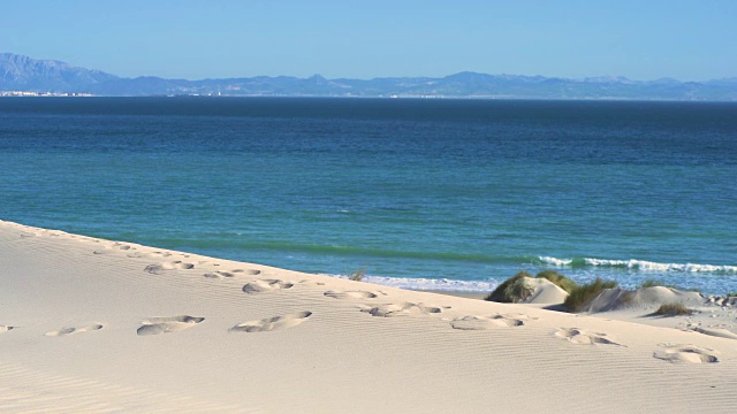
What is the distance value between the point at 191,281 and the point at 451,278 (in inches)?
347

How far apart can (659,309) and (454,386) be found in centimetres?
606

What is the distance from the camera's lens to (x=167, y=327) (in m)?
9.56

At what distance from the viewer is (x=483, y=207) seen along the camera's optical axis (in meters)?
29.8

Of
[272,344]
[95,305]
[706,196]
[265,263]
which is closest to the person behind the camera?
[272,344]

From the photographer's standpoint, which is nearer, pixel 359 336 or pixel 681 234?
pixel 359 336

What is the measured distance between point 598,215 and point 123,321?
20916 mm

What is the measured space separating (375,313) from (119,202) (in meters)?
22.7

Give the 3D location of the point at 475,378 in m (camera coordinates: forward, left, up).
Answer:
(7.64, -0.91, -1.47)

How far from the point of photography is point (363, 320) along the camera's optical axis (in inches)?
372

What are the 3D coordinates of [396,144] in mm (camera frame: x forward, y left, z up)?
(62875, -1977, 4399)

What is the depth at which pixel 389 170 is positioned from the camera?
42.3 m

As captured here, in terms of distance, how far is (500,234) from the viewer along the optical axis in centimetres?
2480

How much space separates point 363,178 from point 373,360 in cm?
3022

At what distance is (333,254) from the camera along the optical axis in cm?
2208

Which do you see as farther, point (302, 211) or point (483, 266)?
point (302, 211)

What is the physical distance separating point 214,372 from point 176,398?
757mm

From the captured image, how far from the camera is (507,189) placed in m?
34.7

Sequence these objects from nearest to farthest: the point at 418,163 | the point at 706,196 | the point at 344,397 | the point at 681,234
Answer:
the point at 344,397
the point at 681,234
the point at 706,196
the point at 418,163

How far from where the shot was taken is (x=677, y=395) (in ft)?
23.4

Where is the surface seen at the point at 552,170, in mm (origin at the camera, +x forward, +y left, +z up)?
(42875, -8778, 1734)

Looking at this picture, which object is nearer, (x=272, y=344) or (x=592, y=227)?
(x=272, y=344)

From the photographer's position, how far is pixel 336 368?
26.3 ft
